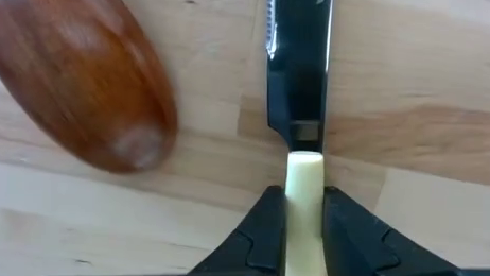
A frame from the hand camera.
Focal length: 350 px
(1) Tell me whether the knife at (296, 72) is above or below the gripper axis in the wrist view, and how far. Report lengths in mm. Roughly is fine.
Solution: up 45
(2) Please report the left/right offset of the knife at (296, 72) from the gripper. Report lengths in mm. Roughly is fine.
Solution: left 7
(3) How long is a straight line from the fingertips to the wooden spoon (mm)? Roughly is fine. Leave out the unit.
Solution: 84
